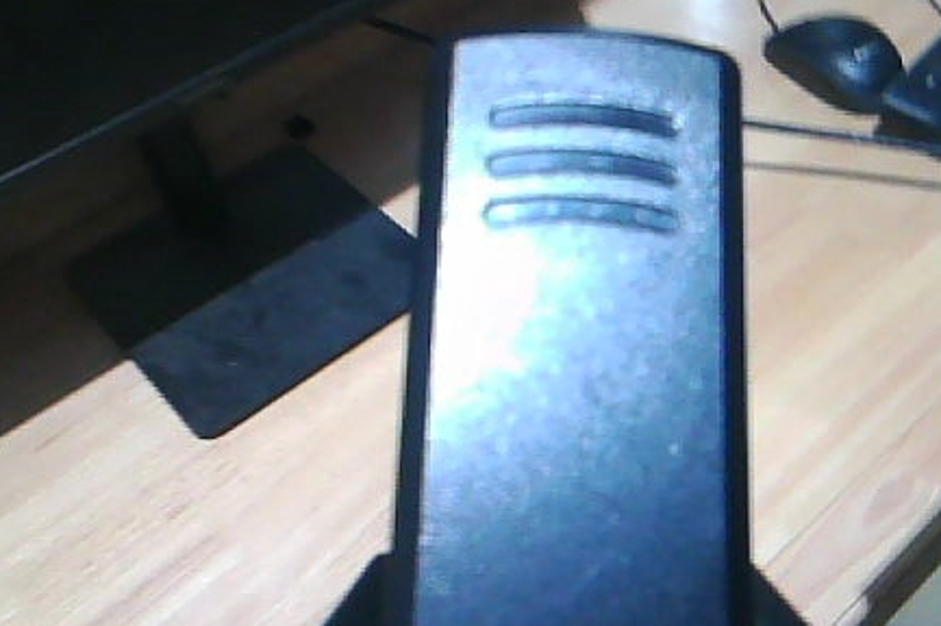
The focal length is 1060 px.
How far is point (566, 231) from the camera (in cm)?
10.3
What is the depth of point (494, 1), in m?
0.835
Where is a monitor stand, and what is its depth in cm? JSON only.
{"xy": [248, 316], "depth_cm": 63.1}
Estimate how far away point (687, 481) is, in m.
0.093
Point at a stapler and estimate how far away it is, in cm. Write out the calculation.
Pixel: (574, 427)
Edges: (398, 479), (746, 476)
Apparent span = √((746 − 398)² + (479 − 476)²) = 348 px
True span ≈ 3.1 cm
Distance from the camera = focal length × true span / apparent span = 1060 × 3.1 / 348 = 9.4 cm
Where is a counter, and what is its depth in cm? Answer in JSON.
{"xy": [88, 601], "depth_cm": 52.7}
